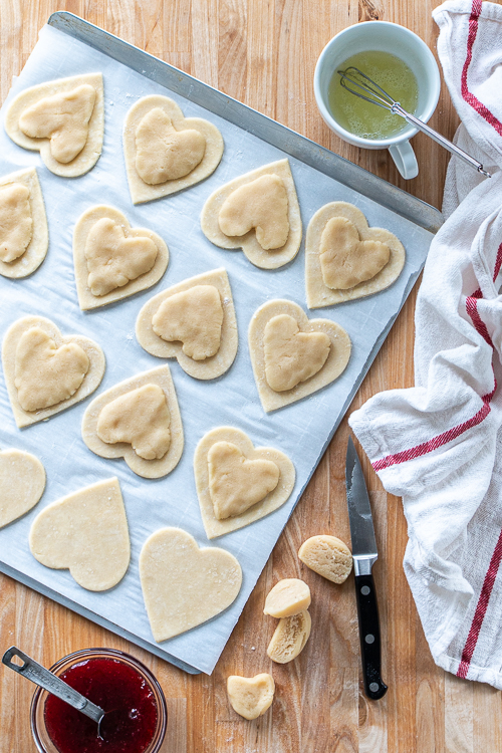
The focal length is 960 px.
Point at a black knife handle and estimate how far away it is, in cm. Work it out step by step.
Pixel: (369, 637)
Endpoints: (363, 575), (375, 700)
Size in the image = sqrt((375 - 363)^2 + (700 - 575)^2) = 126 px
Real size ≈ 9.7 cm
Distance from the camera = focal length * real size / size in the image = 960 * 9.7 / 126 = 73.9 cm
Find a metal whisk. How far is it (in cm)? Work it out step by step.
Pixel: (396, 107)
Endpoints: (337, 71), (490, 174)
Size in the image = sqrt((490 - 337)^2 + (174 - 71)^2) = 184 px
Real size ≈ 14.3 cm
Distance from the camera = focal length * real size / size in the image = 960 * 14.3 / 184 = 74.6 cm
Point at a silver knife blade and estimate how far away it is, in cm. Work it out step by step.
Pixel: (359, 514)
Endpoints: (349, 437), (366, 572)
Size in the image = sqrt((366 - 349)^2 + (572 - 437)^2) = 136 px
Real size ≈ 10.7 cm
Distance from the camera = focal length * real size / size in the image = 960 * 10.7 / 136 = 75.5 cm
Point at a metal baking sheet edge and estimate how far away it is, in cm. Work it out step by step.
Pixel: (252, 119)
Endpoints: (53, 14), (442, 222)
Size in the image = sqrt((442 - 53)^2 + (222 - 14)^2) = 441 px
Real size ≈ 35.4 cm
Distance from the camera = focal length * real size / size in the image = 960 * 35.4 / 441 = 77.1 cm
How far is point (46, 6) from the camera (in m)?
0.777
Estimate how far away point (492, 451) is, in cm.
74.5
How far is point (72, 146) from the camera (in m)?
0.763
